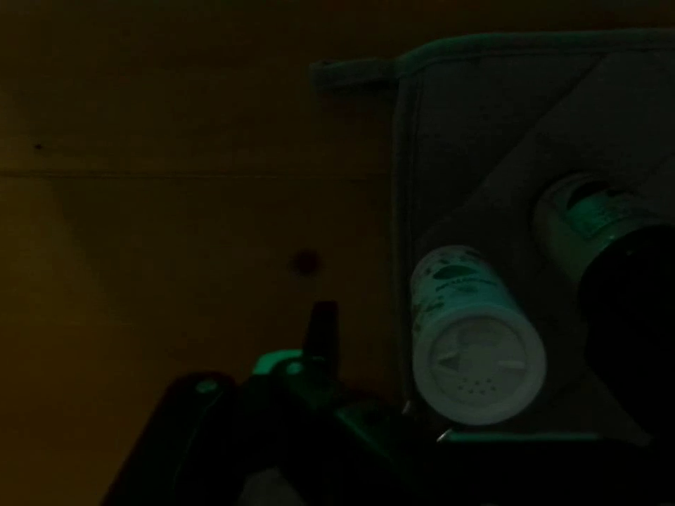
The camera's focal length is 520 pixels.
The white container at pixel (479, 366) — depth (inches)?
I'd say 6.3 in.
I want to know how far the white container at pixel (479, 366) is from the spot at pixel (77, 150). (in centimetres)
They're about 21.2 cm apart.
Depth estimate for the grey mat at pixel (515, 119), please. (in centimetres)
That's 22.6 cm.
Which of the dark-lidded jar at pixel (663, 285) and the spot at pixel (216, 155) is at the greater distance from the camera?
That would be the spot at pixel (216, 155).
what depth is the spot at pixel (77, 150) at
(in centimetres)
The spot at pixel (77, 150) sits about 25.6 cm away.
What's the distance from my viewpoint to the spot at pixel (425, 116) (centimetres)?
Estimated at 22.9 cm.
